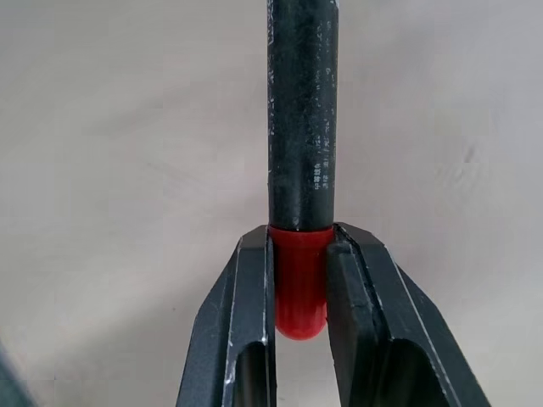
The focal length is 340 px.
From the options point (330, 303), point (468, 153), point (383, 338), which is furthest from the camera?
point (468, 153)

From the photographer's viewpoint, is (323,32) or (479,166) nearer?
(323,32)

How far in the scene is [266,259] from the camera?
0.075 meters

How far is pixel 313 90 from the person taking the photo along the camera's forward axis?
79 mm

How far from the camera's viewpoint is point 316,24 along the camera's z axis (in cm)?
7.7

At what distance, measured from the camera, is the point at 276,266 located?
0.286 feet

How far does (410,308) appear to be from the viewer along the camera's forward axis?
6.2cm

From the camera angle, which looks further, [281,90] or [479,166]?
[479,166]

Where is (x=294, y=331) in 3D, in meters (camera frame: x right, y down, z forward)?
(0.007, 0.035, 0.090)

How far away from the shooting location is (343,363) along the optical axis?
69mm

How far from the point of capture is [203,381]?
0.055 m

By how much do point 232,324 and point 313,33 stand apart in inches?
2.59

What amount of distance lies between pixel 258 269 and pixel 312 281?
0.067 ft

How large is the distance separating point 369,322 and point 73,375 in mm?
154

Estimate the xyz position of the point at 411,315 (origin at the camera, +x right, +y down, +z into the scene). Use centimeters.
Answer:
(2.7, 2.0, 6.1)

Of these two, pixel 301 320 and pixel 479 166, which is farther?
pixel 479 166

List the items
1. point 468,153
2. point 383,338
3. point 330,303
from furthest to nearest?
1. point 468,153
2. point 330,303
3. point 383,338

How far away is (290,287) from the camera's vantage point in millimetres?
87

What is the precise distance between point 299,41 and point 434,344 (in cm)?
6.9

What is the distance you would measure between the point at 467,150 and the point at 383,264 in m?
0.132

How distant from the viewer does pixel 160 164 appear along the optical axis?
162 mm

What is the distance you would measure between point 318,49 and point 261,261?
5.1 cm

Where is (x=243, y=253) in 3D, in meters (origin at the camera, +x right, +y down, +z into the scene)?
(-0.006, 0.011, 0.077)
